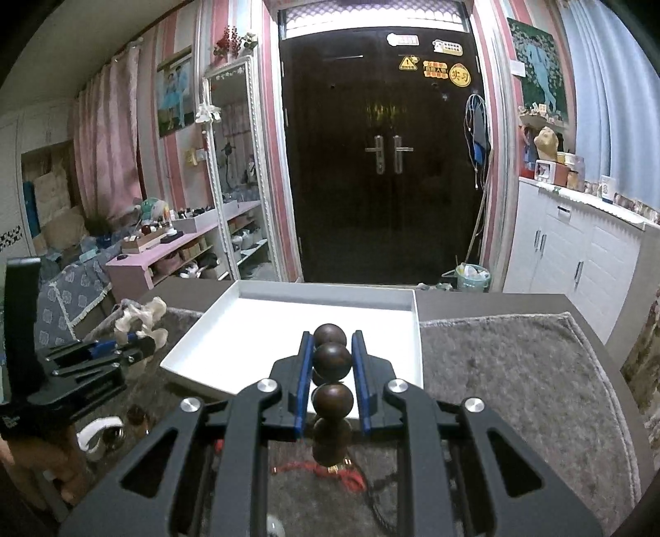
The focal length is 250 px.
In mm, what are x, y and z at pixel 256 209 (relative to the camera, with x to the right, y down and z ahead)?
(-715, -592, 2317)

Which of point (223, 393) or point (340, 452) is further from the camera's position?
point (223, 393)

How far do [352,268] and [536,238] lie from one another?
1375mm

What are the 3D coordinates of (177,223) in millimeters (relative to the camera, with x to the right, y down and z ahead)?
(-1020, -316, 1443)

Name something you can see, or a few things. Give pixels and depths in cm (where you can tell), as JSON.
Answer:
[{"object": "tray", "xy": [267, 325], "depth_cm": 39.9}, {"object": "dark wooden bead bracelet", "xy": [331, 358]}, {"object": "white bangle", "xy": [97, 430]}, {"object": "red cord", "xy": [321, 468]}]

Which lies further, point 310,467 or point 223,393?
point 223,393

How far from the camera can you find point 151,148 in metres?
1.541

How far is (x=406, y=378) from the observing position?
0.286 meters

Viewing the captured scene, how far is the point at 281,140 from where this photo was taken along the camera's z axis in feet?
5.270

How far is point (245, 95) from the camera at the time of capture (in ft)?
4.233

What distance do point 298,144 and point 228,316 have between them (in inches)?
63.11

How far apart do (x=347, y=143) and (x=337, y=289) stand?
1.494m

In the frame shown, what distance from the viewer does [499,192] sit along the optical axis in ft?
4.396

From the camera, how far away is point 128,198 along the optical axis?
1.799 metres

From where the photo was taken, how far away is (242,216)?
2.140m

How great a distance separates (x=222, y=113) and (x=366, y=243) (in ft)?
4.725

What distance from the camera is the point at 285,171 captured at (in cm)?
171.0

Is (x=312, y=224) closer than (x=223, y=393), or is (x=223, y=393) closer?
(x=223, y=393)
